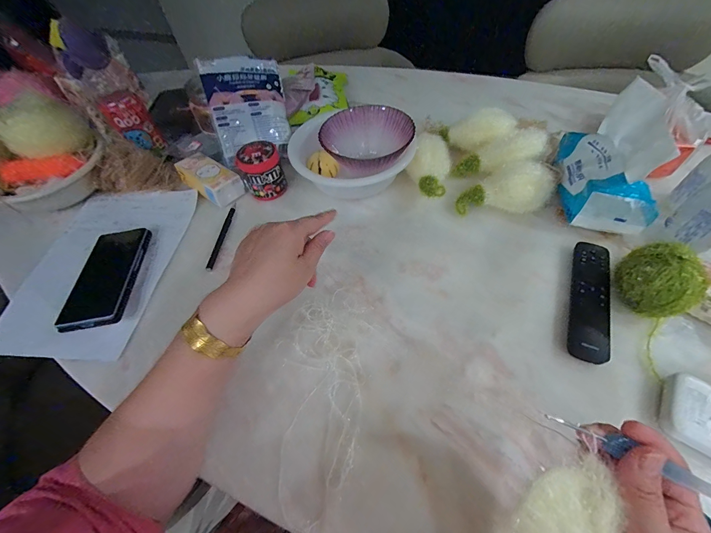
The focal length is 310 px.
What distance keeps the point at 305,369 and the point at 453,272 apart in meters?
0.232

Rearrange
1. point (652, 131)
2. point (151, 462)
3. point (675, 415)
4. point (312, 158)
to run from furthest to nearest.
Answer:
point (312, 158)
point (652, 131)
point (675, 415)
point (151, 462)

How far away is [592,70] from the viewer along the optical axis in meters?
0.924

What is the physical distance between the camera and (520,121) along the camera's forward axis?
1.750 feet

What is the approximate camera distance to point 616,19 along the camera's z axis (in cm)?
84.2

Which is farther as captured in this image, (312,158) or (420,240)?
(312,158)

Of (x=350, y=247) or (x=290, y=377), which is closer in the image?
(x=290, y=377)

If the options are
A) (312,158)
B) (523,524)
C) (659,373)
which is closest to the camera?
(523,524)

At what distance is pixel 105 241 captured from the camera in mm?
473

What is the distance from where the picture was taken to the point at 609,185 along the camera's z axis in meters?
0.403

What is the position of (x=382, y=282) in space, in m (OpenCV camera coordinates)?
(0.036, 0.022, 0.427)

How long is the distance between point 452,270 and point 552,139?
0.956ft

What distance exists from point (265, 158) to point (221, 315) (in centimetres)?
30.1

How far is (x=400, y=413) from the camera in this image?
328 mm

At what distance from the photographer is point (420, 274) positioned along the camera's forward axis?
17.05 inches

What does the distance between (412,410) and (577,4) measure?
1.131 m

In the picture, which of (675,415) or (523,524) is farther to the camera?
(675,415)

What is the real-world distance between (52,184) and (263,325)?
1.398 feet

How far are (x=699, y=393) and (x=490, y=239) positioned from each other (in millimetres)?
261

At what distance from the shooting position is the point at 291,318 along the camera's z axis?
381 millimetres

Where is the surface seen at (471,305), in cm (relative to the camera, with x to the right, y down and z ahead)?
(14.8, 5.0, 39.8)

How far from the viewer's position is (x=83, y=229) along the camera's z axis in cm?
52.2

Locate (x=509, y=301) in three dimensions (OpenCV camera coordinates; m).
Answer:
(0.197, 0.044, 0.398)
